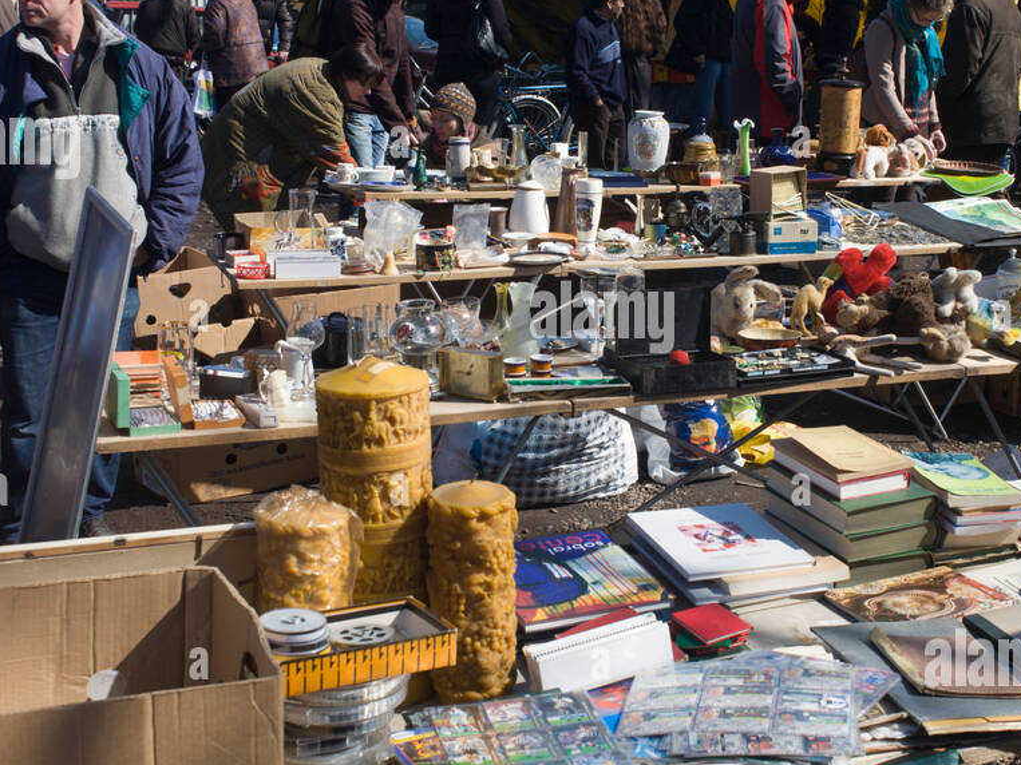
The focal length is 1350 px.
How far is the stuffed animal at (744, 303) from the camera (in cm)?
467.2
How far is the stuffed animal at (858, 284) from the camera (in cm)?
477.3
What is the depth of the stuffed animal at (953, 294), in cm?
460.9
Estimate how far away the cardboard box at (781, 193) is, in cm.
604.7
